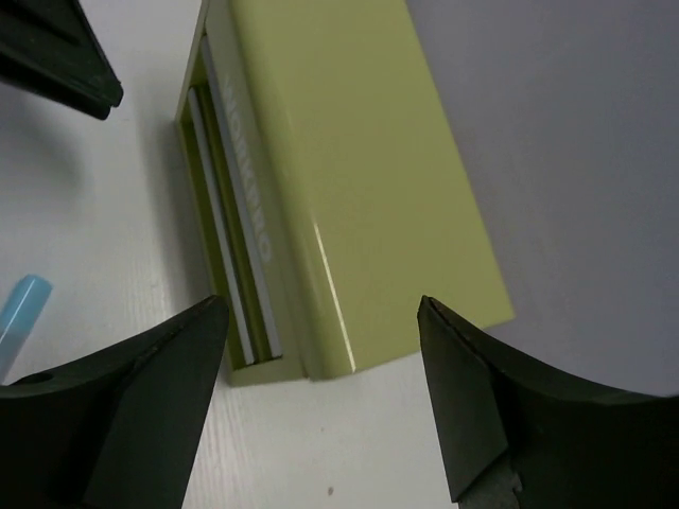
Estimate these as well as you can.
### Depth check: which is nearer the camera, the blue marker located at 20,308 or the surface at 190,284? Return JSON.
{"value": "blue marker located at 20,308"}

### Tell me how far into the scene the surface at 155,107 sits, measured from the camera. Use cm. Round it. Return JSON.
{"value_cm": 42}

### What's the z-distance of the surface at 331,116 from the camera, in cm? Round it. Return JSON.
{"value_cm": 25}

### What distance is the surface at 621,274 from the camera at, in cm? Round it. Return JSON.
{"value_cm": 39}

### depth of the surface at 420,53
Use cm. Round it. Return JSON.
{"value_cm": 30}

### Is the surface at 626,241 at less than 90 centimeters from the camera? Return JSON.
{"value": true}

